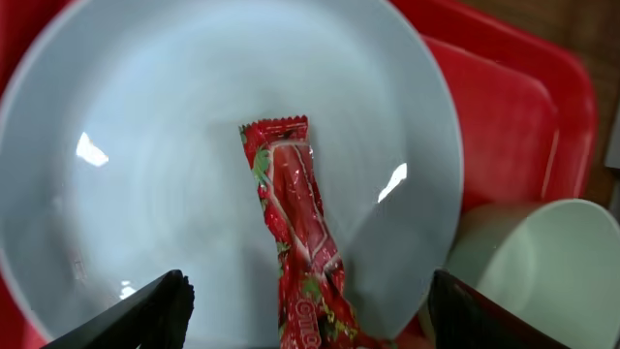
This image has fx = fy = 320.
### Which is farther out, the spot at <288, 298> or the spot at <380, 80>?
The spot at <380, 80>.

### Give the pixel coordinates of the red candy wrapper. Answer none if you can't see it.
<294, 209>

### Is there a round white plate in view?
Yes.

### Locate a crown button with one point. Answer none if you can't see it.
none

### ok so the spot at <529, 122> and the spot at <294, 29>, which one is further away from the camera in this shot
The spot at <529, 122>.

